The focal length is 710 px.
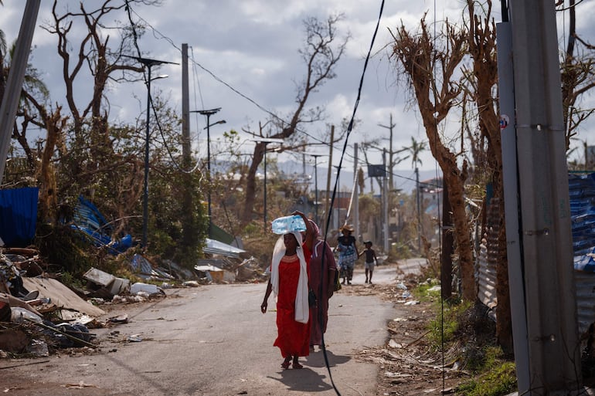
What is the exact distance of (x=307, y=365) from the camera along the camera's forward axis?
338 inches

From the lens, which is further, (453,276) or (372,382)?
(453,276)

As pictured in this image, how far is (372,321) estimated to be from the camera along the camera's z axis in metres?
12.7

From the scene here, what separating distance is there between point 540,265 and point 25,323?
6929mm

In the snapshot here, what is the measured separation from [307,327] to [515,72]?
14.8ft

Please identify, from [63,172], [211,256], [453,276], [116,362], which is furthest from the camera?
[211,256]

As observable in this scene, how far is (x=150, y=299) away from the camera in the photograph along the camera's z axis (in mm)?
17000

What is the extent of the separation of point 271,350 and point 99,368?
2.33 metres

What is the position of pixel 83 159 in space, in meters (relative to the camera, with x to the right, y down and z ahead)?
(-7.38, -1.33, 24.39)

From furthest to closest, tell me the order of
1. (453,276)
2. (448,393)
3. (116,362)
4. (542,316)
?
(453,276)
(116,362)
(448,393)
(542,316)

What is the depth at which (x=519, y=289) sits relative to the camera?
5242 mm

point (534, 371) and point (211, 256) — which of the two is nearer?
point (534, 371)

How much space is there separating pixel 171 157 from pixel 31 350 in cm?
1832

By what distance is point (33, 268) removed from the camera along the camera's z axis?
533 inches

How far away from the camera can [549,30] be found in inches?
199

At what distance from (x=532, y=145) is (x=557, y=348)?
57.1 inches

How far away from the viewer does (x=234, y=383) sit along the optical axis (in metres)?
7.28

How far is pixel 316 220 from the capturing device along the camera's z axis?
50.9 metres

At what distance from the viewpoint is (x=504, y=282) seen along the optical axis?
7.64m

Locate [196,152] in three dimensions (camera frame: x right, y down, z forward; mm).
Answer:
(-4222, -1909, 29578)

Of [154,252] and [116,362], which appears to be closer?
[116,362]

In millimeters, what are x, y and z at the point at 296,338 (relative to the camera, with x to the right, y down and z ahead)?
(-14, 1666, 8367)

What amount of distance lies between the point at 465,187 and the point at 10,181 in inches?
496
